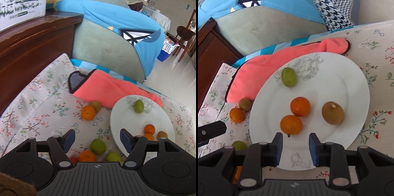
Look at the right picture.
Input: Not the length, the width: how wide is the green fruit at [288, 76] (metres)? Answer in JSON.
Output: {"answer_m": 0.029}
Input: Would a 0.065 m slot accommodate the brown kiwi-like fruit at [333, 113] widthwise? Answer in JSON.
Output: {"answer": true}
